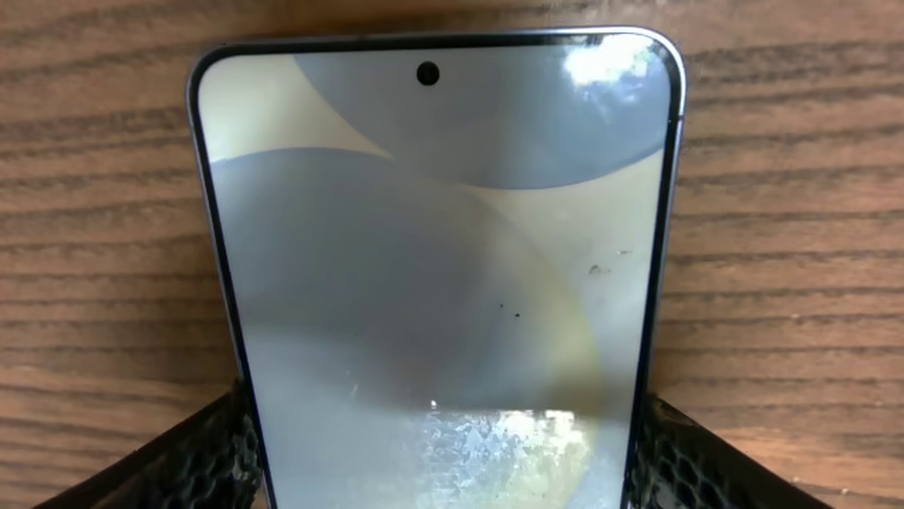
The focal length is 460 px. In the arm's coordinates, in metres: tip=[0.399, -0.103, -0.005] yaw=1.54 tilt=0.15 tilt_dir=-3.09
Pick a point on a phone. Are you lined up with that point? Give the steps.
Phone: at (438, 168)
Spot straight below the gripper: (448, 418)
Gap right in the image ≈ -0.001 m
Gap up in the image ≈ 0.053 m
Image right, in the arm's axes = (cos(yaw), sin(yaw)) = (cos(1.54), sin(1.54)) = (0.031, 1.000)
Image up, in the arm's axes = (-sin(yaw), cos(yaw)) = (-1.000, 0.031)
Move = gap right * image right + gap up * image up = -0.001 * (0.031, 1.000) + 0.053 * (-1.000, 0.031) = (-0.053, 0.001) m
Goal = tip + move = (0.399, -0.103) + (-0.053, 0.001) = (0.346, -0.102) m
Distance to move = sqrt((-0.053)^2 + 0.001^2) = 0.053 m
Lined up (within 0.02 m)? 0.053 >= 0.02, so no
